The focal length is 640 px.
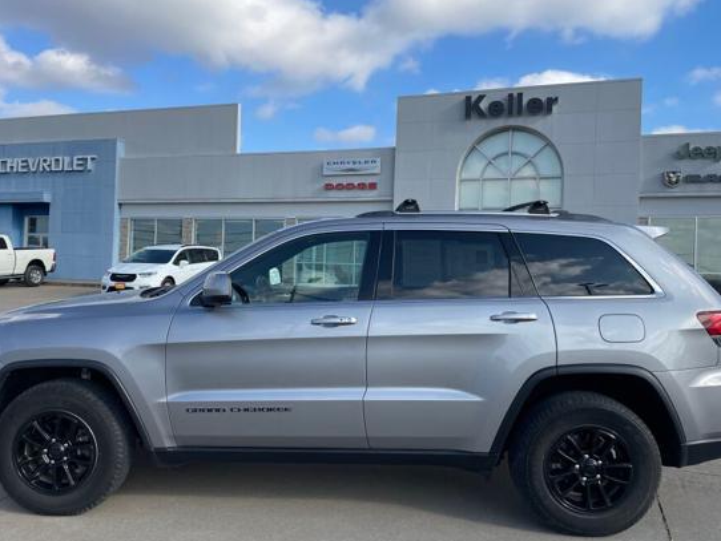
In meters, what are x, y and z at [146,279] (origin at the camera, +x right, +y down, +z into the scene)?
(-5.74, 0.25, 16.93)

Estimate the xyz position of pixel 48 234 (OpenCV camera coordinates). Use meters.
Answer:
(-13.99, -1.61, 28.11)

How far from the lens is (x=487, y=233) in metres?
3.93

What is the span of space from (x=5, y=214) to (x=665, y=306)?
31.2 metres

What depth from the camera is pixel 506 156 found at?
22072 mm

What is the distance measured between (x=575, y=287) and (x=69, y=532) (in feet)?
10.6

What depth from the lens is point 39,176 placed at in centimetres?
2777

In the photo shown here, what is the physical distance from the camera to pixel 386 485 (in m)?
4.37

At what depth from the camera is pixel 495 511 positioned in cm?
399

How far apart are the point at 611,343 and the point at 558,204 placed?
18.7m

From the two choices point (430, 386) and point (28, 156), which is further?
point (28, 156)

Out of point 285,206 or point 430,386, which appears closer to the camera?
point 430,386

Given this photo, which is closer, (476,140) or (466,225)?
(466,225)

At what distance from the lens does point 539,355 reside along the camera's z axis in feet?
11.8

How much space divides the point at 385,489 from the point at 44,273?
73.0 feet

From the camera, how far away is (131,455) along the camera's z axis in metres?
3.82

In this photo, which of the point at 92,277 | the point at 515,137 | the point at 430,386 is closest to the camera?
the point at 430,386

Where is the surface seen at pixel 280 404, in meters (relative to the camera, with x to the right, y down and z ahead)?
(-0.46, 0.77, 3.64)

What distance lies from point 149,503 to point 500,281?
8.52 feet

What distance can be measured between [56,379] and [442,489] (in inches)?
102

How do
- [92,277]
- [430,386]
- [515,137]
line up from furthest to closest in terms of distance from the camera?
[92,277]
[515,137]
[430,386]

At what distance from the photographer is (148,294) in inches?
164

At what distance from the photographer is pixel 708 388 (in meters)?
3.63
